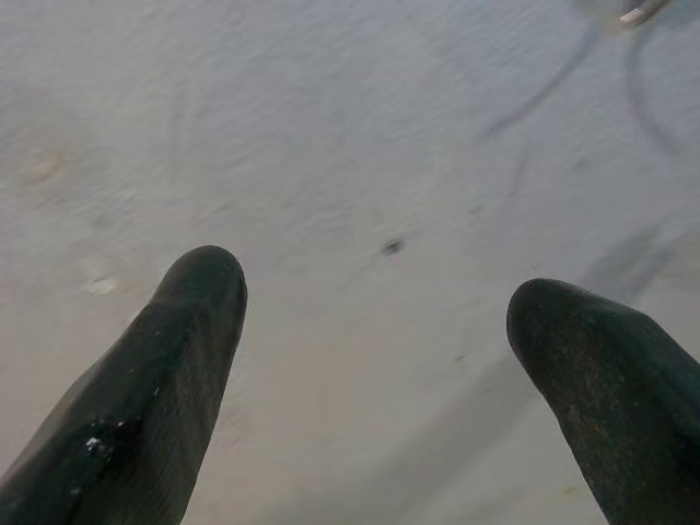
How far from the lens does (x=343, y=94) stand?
0.195m

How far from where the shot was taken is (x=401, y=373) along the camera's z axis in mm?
261

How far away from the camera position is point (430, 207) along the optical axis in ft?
0.716

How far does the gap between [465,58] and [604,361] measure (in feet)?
0.513

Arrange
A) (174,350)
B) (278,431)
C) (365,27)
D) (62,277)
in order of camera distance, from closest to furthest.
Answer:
(174,350) → (365,27) → (62,277) → (278,431)

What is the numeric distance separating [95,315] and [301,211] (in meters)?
0.130

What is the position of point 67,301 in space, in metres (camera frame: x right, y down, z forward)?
(-0.154, 0.022, 0.238)

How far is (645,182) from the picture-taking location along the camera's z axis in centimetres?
21.6

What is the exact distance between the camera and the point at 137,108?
0.197 metres

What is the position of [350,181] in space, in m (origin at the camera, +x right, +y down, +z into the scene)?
(-0.001, -0.038, 0.213)

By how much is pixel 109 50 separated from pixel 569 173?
0.699 feet

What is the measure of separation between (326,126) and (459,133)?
0.061 meters

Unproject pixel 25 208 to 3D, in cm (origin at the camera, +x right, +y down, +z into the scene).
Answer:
(-15.9, -2.5, 21.5)

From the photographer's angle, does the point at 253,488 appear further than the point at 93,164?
Yes

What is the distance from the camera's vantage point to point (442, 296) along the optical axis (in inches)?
9.38

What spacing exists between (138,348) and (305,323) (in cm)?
18.2

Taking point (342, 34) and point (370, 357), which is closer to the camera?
point (342, 34)

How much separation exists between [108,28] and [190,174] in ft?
0.216

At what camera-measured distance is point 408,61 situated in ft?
0.624

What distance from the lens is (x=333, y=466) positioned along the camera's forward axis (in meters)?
0.299

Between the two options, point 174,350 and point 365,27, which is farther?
point 365,27

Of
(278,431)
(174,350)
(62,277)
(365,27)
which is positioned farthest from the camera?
(278,431)

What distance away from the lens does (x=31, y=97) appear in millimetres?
194
